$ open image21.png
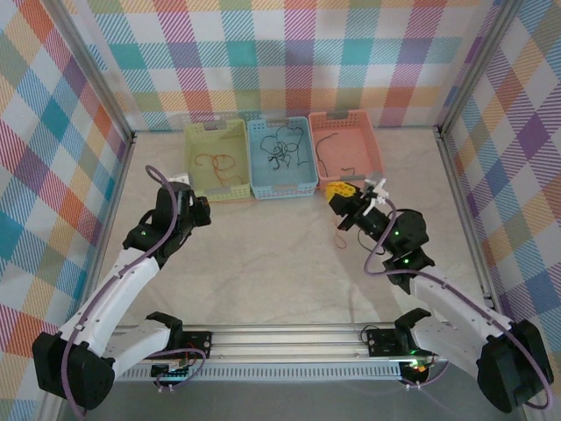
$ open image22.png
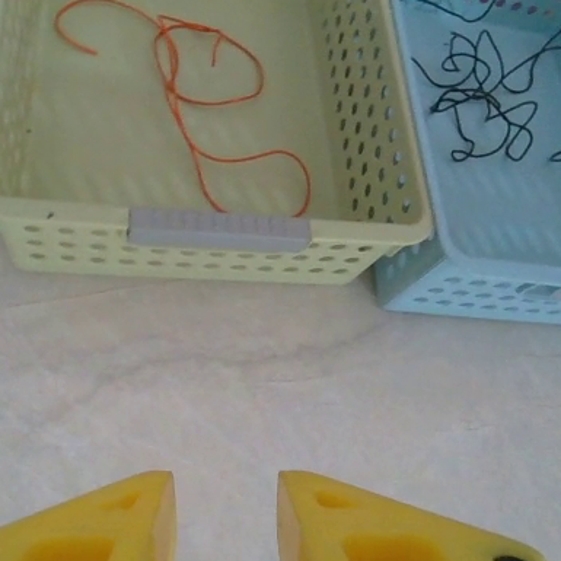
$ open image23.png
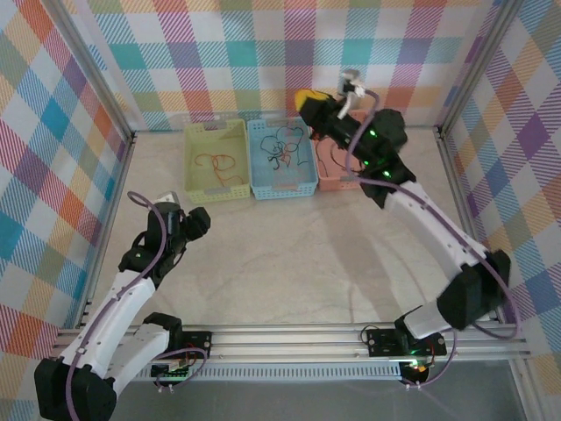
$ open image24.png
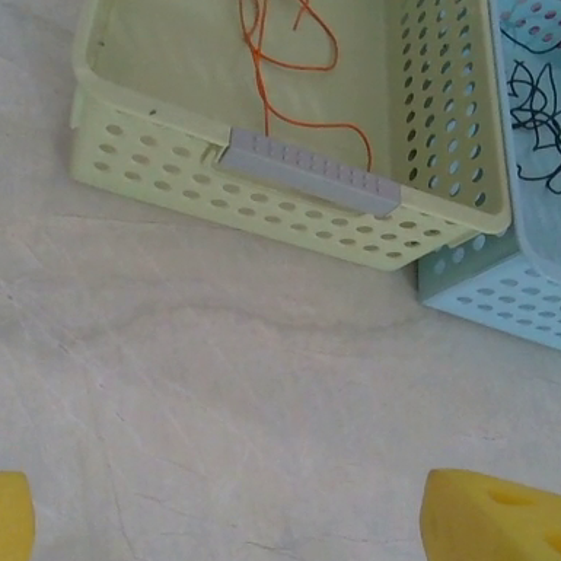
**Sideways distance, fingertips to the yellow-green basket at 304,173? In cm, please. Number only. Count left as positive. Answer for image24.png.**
-3.2

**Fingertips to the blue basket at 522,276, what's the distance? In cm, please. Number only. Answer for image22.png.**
22.5

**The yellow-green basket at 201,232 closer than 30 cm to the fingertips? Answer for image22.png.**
yes

